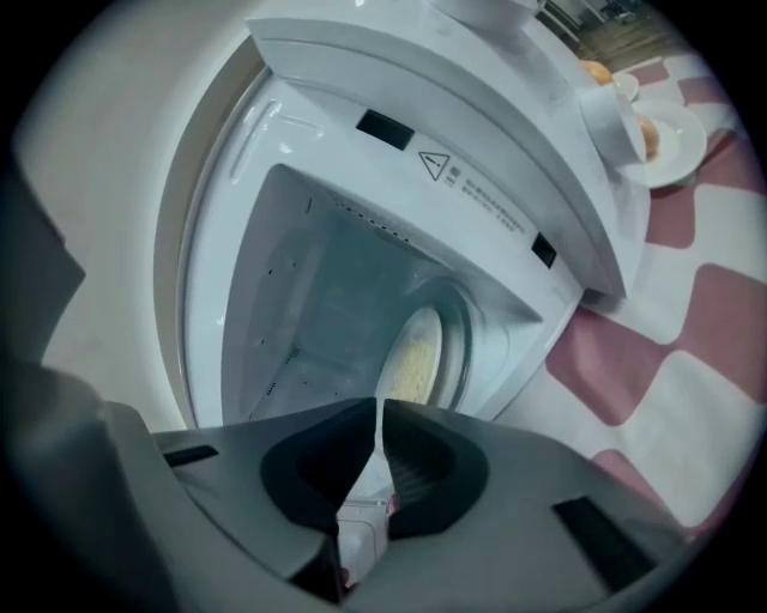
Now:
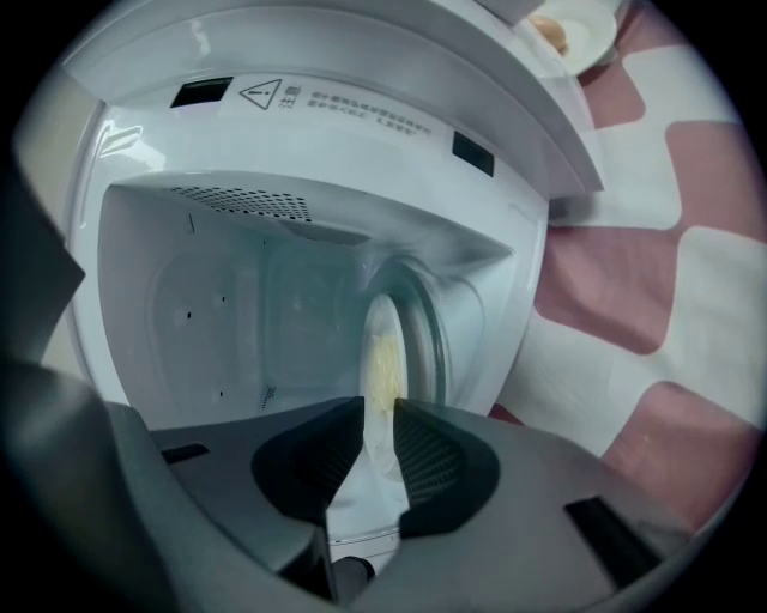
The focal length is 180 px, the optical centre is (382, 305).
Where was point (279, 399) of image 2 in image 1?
[301, 360]
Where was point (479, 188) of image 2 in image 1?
[538, 274]
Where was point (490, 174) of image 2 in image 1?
[549, 266]
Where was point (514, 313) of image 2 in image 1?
[529, 361]
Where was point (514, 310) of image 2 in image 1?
[530, 359]
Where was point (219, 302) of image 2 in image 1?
[291, 266]
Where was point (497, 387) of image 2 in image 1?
[497, 409]
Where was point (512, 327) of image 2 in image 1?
[523, 370]
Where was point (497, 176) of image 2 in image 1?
[553, 269]
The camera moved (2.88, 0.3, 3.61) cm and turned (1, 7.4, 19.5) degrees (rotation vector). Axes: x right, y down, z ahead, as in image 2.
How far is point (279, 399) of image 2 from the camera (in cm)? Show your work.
In image 1: (301, 360)
Lens distortion: too large to triangulate
Depth by eye ~ 28.7 cm
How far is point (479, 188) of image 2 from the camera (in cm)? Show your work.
In image 1: (538, 274)
Lens distortion: too large to triangulate
Depth by eye ~ 5.8 cm
